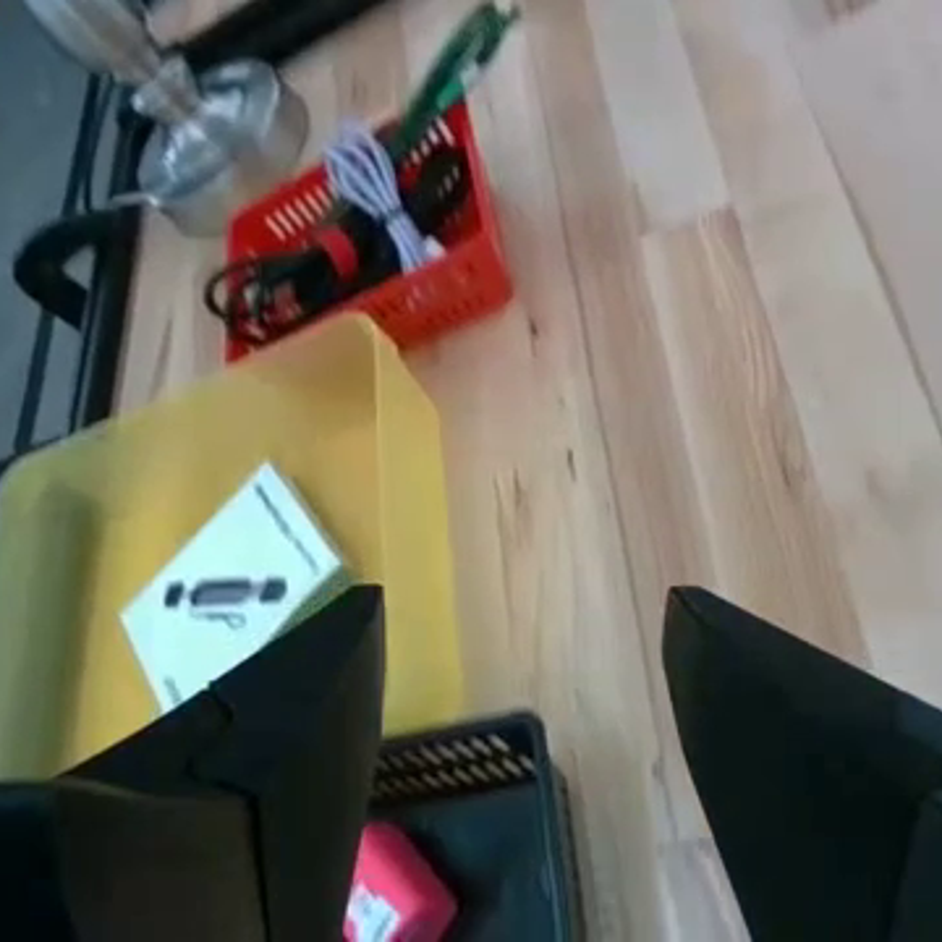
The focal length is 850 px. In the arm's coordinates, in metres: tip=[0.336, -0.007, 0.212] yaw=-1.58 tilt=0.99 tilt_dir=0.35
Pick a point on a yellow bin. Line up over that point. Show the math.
Yellow bin: at (82, 566)
Going straight down, the gripper lands at: (802, 847)
Offset right in the image ≈ -0.361 m
Offset up in the image ≈ 0.174 m
Image right, in the arm's axes = (cos(yaw), sin(yaw)) = (cos(-1.58), sin(-1.58)) = (-0.009, -1.000)
Image up, in the arm's axes = (-sin(yaw), cos(yaw)) = (1.000, -0.009)
Move = offset right × image right + offset up × image up = -0.361 × (-0.009, -1.000) + 0.174 × (1.000, -0.009) = (0.177, 0.359) m
Goal = tip + move = (0.336, -0.007) + (0.177, 0.359) = (0.513, 0.352) m
Length of the move = √(0.177² + 0.359²) = 0.400 m
Lined up already (within 0.02 m)? 0.400 ≥ 0.02, so no
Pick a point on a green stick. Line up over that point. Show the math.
Green stick: at (461, 53)
Going straight down, the gripper lands at: (802, 847)
Offset right in the image ≈ -0.065 m
Offset up in the image ≈ 0.332 m
Image right, in the arm's axes = (cos(yaw), sin(yaw)) = (cos(-1.58), sin(-1.58)) = (-0.009, -1.000)
Image up, in the arm's axes = (-sin(yaw), cos(yaw)) = (1.000, -0.009)
Move = offset right × image right + offset up × image up = -0.065 × (-0.009, -1.000) + 0.332 × (1.000, -0.009) = (0.333, 0.062) m
Goal = tip + move = (0.336, -0.007) + (0.333, 0.062) = (0.669, 0.055) m
Length of the move = √(0.333² + 0.062²) = 0.339 m
Lined up already (within 0.02 m)? 0.339 ≥ 0.02, so no
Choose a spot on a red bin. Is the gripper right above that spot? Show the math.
Red bin: at (370, 236)
Going straight down, the gripper lands at: (802, 847)
Offset right in the image ≈ -0.142 m
Offset up in the image ≈ 0.293 m
Image right, in the arm's axes = (cos(yaw), sin(yaw)) = (cos(-1.58), sin(-1.58)) = (-0.009, -1.000)
Image up, in the arm's axes = (-sin(yaw), cos(yaw)) = (1.000, -0.009)
Move = offset right × image right + offset up × image up = -0.142 × (-0.009, -1.000) + 0.293 × (1.000, -0.009) = (0.294, 0.139) m
Goal = tip + move = (0.336, -0.007) + (0.294, 0.139) = (0.630, 0.132) m
Length of the move = √(0.294² + 0.139²) = 0.325 m
Lined up (within 0.02 m)? 0.325 ≥ 0.02, so no
